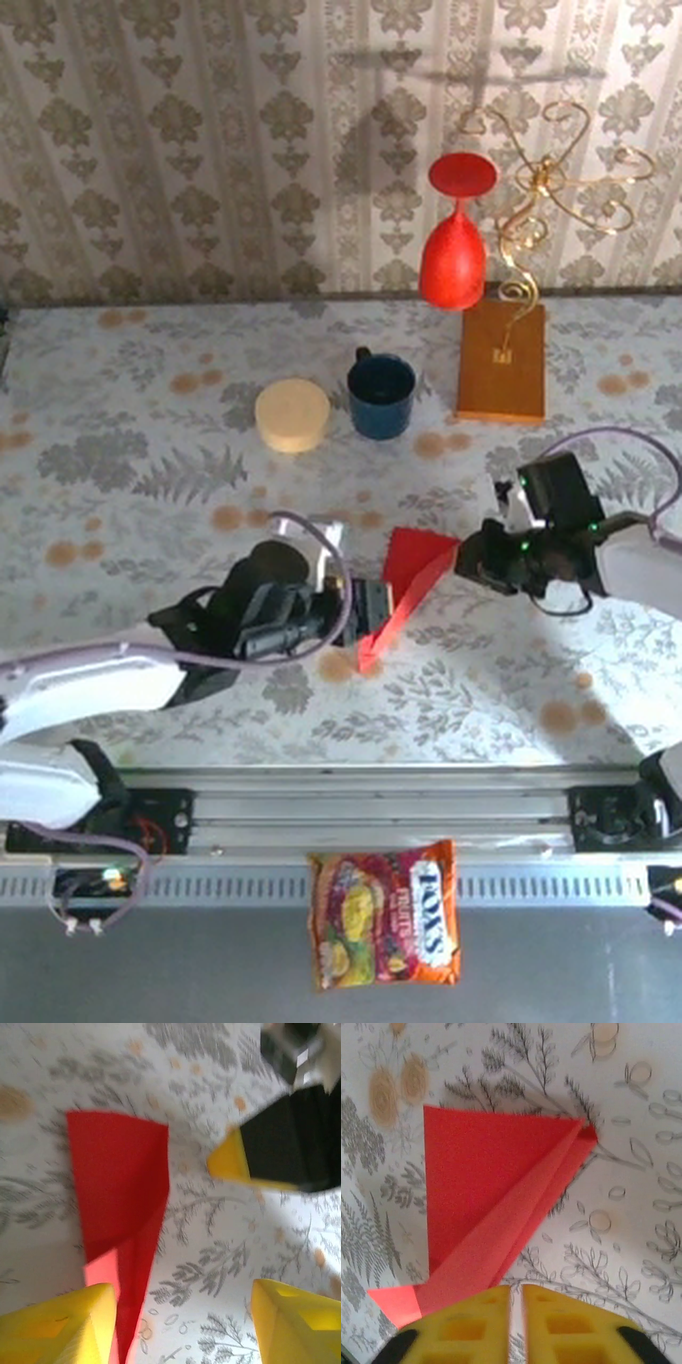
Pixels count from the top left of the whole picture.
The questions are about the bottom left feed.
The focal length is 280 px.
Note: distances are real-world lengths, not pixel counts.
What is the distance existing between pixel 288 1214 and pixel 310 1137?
15.6 cm

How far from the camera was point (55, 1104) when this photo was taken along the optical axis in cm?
20.4

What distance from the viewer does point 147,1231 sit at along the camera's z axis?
0.197 m

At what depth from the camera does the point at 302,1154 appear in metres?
0.164

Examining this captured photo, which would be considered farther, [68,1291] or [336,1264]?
[336,1264]

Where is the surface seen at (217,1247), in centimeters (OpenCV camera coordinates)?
(4.0, 4.6, 23.5)

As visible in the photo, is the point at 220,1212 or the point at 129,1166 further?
the point at 220,1212

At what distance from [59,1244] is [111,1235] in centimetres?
3.3

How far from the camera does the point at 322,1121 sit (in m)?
0.164

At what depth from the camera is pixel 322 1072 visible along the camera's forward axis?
0.193 meters

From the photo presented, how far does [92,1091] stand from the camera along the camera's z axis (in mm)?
225

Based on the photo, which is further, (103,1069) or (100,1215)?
(103,1069)

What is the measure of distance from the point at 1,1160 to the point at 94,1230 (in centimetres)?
7.1

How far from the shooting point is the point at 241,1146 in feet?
0.574

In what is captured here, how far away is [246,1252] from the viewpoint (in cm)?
25.0

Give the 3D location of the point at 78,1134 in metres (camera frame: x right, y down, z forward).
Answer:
(-0.066, -0.042, 0.199)

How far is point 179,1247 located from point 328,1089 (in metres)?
0.149
